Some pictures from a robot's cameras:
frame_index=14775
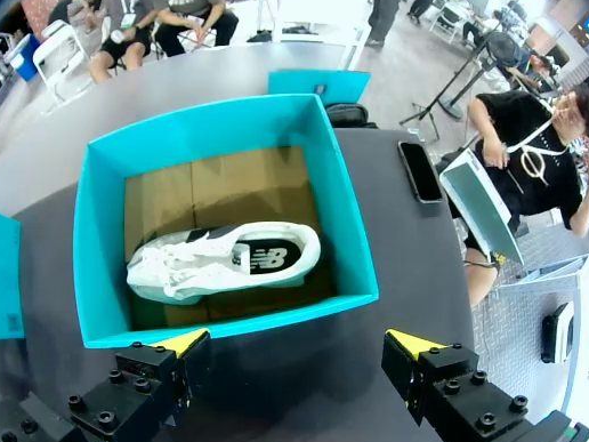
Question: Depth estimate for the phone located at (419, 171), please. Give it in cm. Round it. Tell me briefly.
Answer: 48 cm, roughly.

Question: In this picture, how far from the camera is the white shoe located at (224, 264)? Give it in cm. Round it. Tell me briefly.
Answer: Somewhere near 27 cm.

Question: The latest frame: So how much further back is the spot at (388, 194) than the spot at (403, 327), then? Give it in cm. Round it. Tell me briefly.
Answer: Approximately 8 cm.

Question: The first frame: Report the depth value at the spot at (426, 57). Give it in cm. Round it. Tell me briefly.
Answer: About 212 cm from the camera.

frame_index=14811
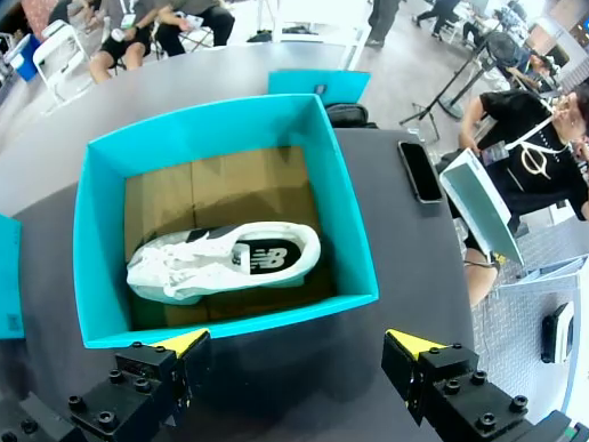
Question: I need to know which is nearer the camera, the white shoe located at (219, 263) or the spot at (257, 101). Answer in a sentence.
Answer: That's the white shoe located at (219, 263).

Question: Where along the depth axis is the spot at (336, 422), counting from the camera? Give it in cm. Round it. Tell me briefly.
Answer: Somewhere near 31 cm.

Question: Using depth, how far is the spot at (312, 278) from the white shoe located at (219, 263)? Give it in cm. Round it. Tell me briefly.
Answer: approx 16 cm

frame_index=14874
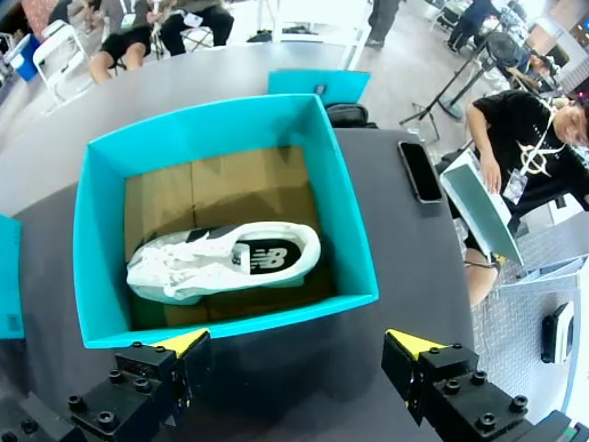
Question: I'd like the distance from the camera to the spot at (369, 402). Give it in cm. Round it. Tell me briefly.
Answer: 33 cm, roughly.

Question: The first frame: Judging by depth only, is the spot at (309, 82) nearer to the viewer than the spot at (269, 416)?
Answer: no

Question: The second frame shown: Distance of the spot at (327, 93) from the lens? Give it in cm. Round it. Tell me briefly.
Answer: 93 cm, roughly.

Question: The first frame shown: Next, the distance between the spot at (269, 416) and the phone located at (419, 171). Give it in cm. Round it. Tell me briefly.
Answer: Just about 57 cm.

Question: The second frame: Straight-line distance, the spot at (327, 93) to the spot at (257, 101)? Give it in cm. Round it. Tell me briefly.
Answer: Straight line: 75 cm.

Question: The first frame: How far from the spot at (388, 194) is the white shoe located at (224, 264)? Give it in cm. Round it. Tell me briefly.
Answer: Roughly 34 cm in a straight line.

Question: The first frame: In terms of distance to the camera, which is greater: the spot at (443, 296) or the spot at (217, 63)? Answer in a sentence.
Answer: I'd go with the spot at (217, 63).

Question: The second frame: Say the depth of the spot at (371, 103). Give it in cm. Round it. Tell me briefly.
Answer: About 163 cm from the camera.

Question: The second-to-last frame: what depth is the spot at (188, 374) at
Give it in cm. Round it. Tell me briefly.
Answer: Depth: 8 cm.

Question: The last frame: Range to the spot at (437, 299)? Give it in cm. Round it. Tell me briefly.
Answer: Approximately 40 cm.

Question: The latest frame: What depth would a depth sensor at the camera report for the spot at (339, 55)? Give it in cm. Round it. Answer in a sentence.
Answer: Its depth is about 73 cm.

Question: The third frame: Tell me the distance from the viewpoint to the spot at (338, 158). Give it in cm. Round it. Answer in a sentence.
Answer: That's 30 cm.

